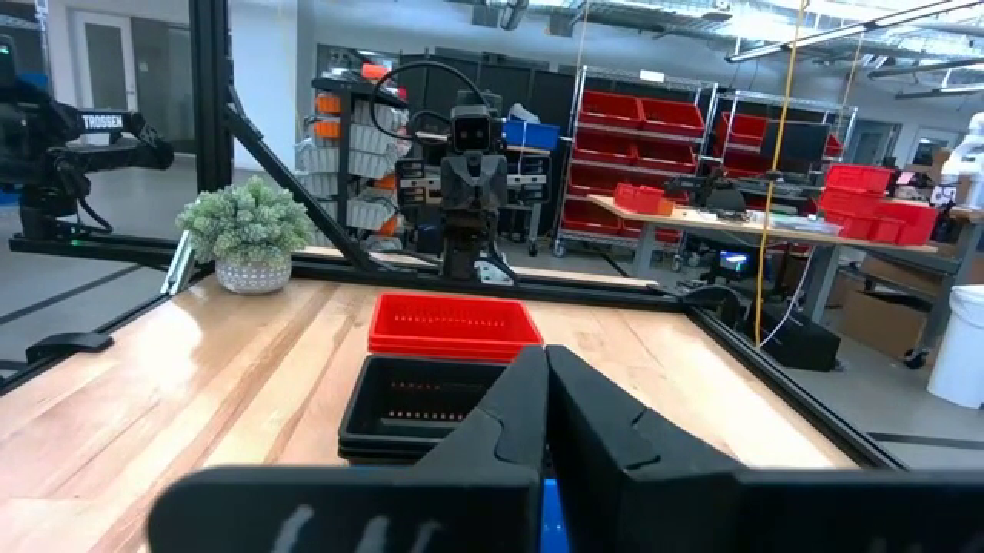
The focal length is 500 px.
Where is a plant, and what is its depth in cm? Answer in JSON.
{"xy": [248, 223], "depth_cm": 59.5}
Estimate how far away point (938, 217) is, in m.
2.973
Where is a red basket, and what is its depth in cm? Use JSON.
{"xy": [612, 109], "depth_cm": 435.7}
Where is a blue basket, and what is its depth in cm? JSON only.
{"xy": [534, 135], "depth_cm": 417.7}
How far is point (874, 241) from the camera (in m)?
2.600
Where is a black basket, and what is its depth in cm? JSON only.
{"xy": [415, 394], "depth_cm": 39.7}
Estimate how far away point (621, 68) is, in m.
4.736
